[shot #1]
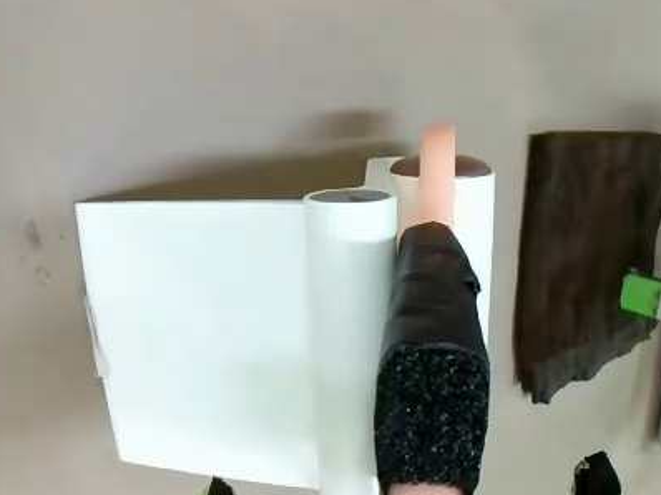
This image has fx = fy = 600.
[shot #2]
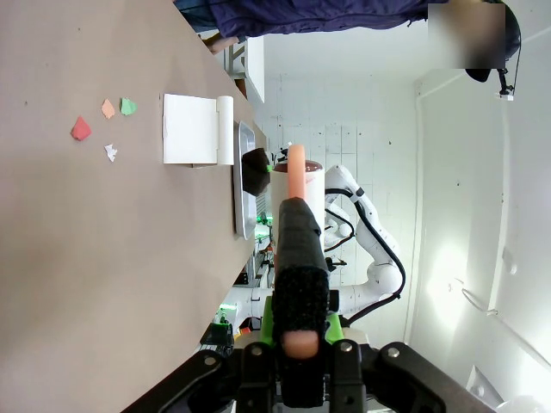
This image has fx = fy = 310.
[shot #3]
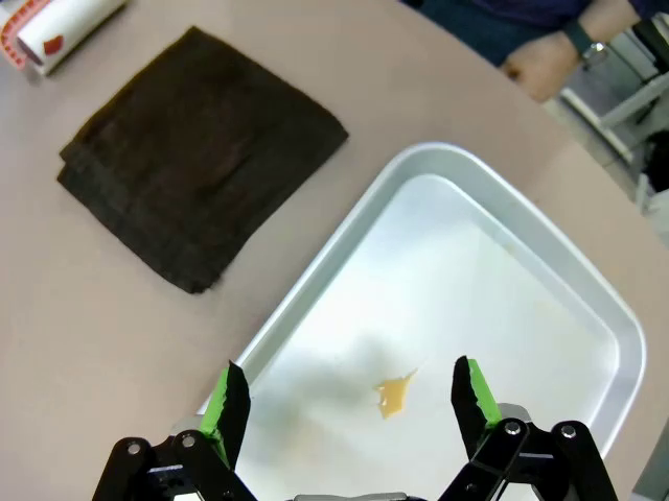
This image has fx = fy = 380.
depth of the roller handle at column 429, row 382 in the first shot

That's 0.101 m.

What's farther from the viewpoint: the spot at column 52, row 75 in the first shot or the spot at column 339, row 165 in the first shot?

the spot at column 339, row 165 in the first shot

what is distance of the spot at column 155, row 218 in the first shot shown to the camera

It's 0.191 m away.

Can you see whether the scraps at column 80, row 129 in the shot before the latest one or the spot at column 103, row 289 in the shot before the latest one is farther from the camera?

The spot at column 103, row 289 in the shot before the latest one is further away.

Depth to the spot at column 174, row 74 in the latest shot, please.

The depth is 0.260 m.

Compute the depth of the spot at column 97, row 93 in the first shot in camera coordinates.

Approximately 0.196 m.

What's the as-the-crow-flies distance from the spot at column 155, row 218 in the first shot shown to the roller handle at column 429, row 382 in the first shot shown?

About 0.121 m.

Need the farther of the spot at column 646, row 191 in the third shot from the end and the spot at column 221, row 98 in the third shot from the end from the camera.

The spot at column 646, row 191 in the third shot from the end, by depth.

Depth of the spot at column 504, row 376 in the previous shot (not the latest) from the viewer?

About 1.633 m from the camera.

